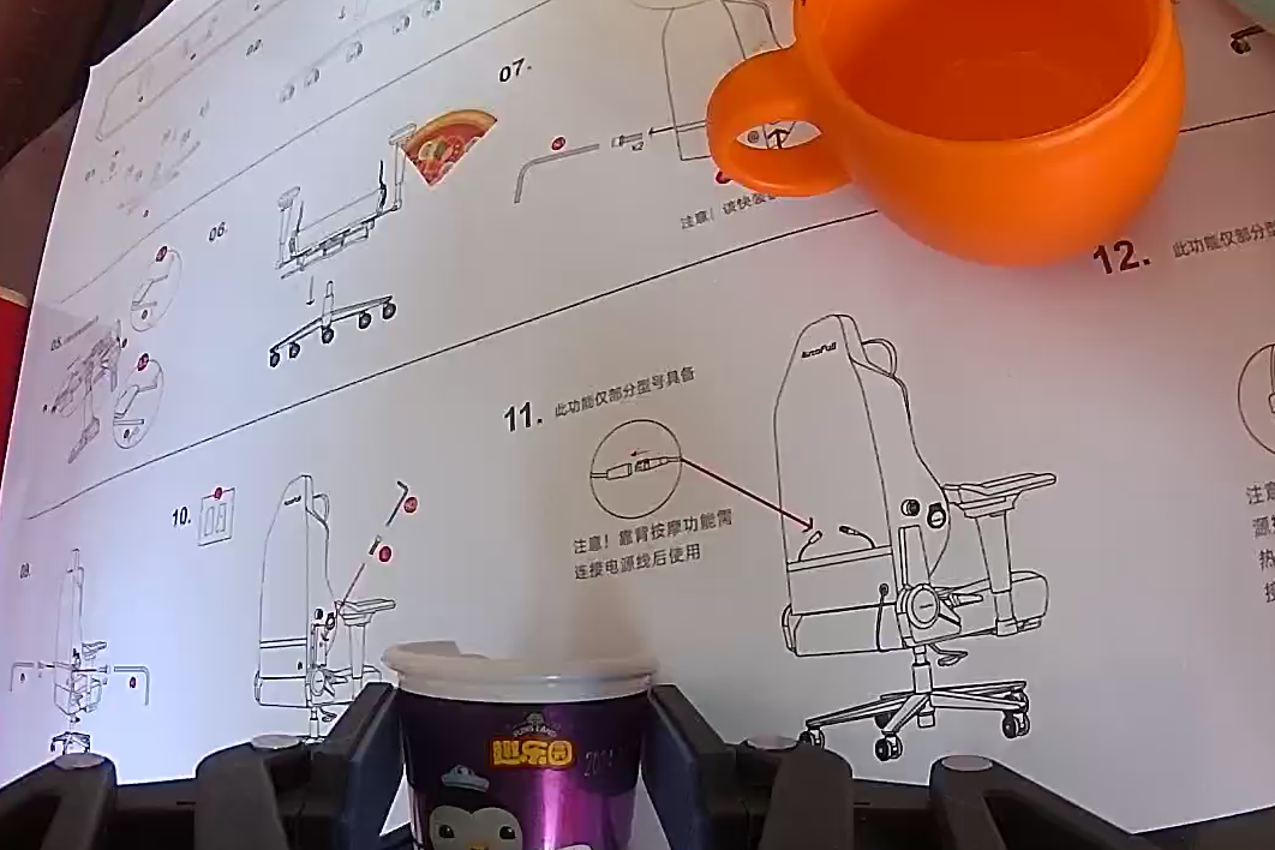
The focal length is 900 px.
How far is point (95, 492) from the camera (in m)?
0.317
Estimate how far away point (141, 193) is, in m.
0.362
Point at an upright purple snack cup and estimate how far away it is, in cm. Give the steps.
Pixel: (519, 794)
Edges: (409, 798), (635, 795)
Span in pixels = √((635 − 409)² + (798 − 795)²) = 226 px
Actual span ≈ 3.4 cm
Distance from the camera = focal length × actual span ÷ span in pixels = 900 × 3.4 ÷ 226 = 13.5 cm
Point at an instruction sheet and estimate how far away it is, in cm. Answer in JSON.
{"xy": [623, 312], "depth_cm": 19.7}
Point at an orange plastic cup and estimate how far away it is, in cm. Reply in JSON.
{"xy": [983, 72], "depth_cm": 14.8}
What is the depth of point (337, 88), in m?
0.288
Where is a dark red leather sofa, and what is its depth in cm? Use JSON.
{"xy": [19, 40], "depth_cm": 99.7}
